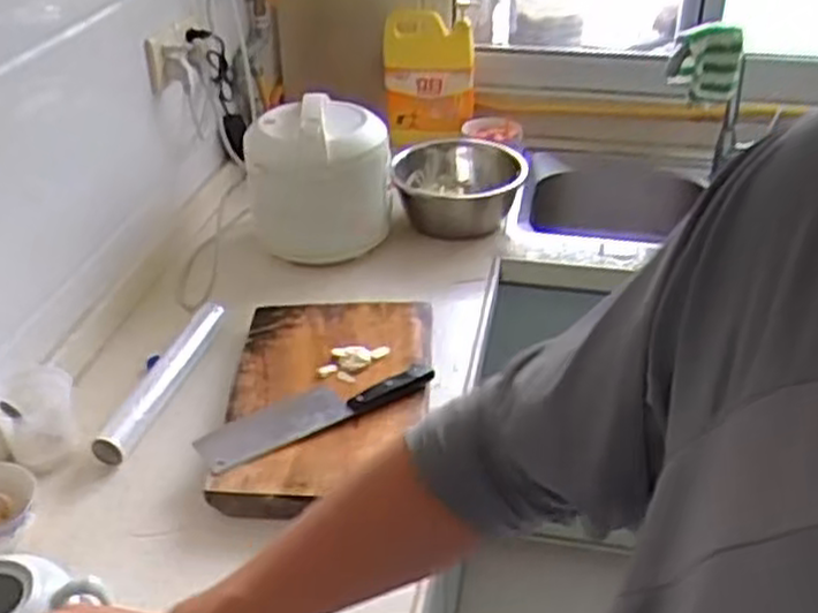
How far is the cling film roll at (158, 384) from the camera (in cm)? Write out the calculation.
Edges: (222, 305), (98, 461)
Physical span ≈ 26.7 cm
Apparent span = √((222 − 98)² + (461 − 305)²) = 199 px
Focal length ≈ 870 px
Distance = focal length × physical span / apparent span = 870 × 26.7 / 199 = 116.7 cm
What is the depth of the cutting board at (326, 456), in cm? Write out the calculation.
Edges: (226, 410), (427, 410)
Physical span ≈ 25.9 cm
Apparent span = 427 − 226 = 201 px
Distance = focal length × physical span / apparent span = 870 × 25.9 / 201 = 112.1 cm
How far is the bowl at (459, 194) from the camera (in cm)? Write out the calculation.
Edges: (391, 174), (528, 174)
Physical span ≈ 24.2 cm
Apparent span = 528 − 391 = 137 px
Distance = focal length × physical span / apparent span = 870 × 24.2 / 137 = 153.7 cm
